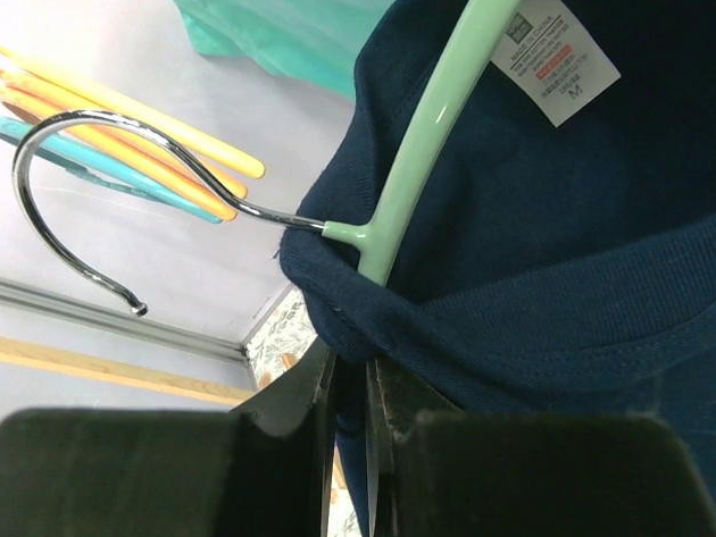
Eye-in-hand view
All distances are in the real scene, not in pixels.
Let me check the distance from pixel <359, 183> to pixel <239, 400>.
22.3 inches
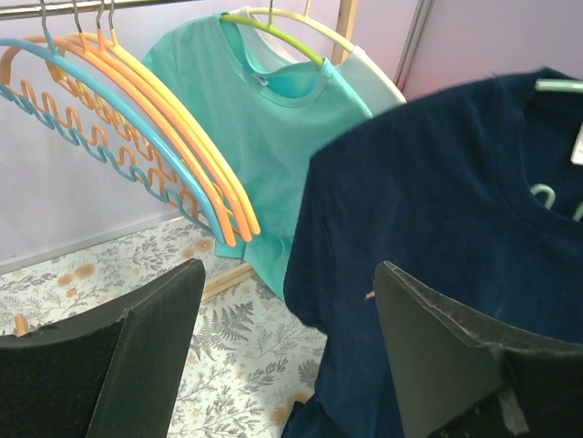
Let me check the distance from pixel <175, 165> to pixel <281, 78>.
9.5 inches
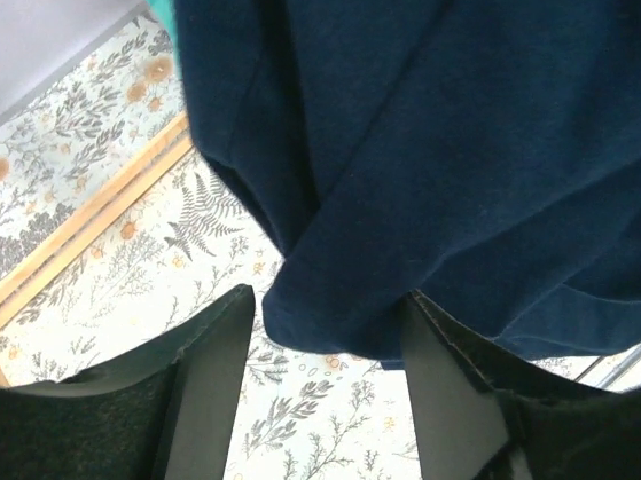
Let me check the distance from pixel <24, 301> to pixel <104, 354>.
5.0 inches
